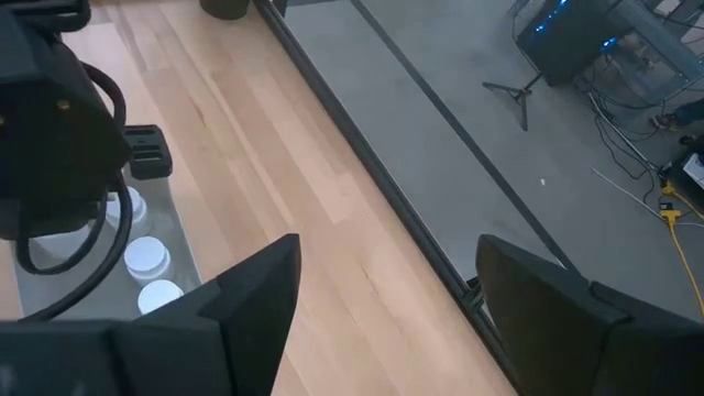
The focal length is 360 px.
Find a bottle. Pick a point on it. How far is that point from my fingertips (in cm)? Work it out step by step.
Where the fingertips would meet: pixel (387, 257), depth ≈ 10.9 cm
Bottle: pixel (147, 256), depth ≈ 36.0 cm
Forward = object depth − fingertip depth = 36.0 − 10.9 = 25.1 cm
Right of the fingertips ≈ -21.9 cm
Down from the fingertips ≈ 4.3 cm
Distance = √(forward² + right² + down²) = √(25.1² + (-21.9)² + 4.3²) = 33.6 cm
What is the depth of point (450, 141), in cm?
196.0
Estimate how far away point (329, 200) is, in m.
0.538
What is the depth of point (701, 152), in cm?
260.3
